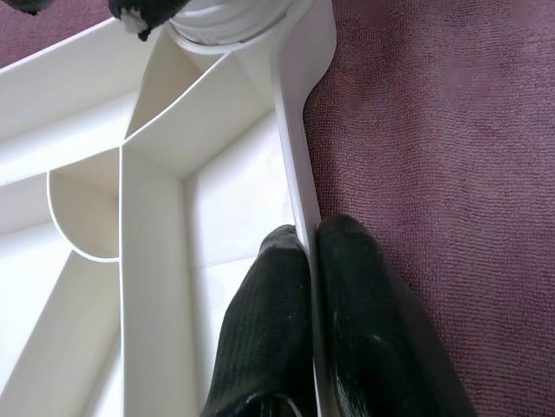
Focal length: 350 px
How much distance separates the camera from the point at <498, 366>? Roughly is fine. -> The depth is 0.09 meters.
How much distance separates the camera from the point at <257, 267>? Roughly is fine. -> The depth is 0.07 meters.
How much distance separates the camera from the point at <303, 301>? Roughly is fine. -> The depth is 0.06 meters.
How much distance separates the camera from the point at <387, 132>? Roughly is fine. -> The depth is 0.12 meters.
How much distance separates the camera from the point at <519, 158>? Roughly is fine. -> The depth is 0.11 meters.
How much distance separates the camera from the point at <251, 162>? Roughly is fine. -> The depth is 0.14 meters.
